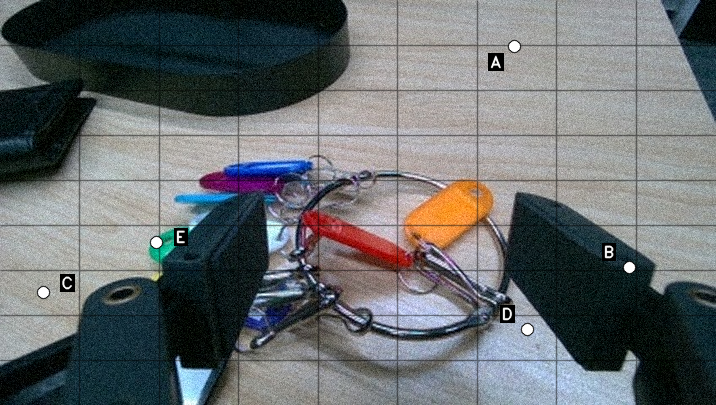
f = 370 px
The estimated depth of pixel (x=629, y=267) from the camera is 6 cm.
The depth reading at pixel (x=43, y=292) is 15 cm.
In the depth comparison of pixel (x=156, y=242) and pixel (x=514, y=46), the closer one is pixel (x=156, y=242).
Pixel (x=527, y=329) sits 13 cm from the camera.
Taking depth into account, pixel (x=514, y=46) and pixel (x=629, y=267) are 27 cm apart.
